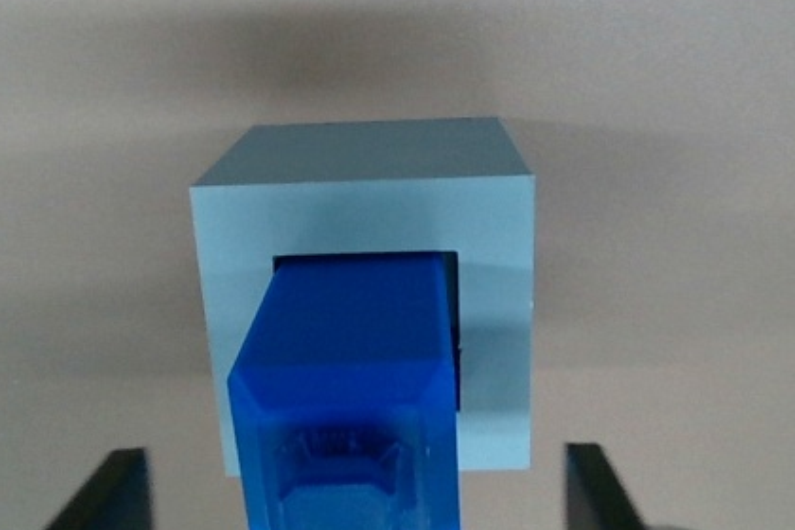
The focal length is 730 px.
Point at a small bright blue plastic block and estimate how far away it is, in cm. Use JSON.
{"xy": [347, 400], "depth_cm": 14.0}
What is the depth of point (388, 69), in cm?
26.1
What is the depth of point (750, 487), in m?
0.31
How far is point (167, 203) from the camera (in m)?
0.27
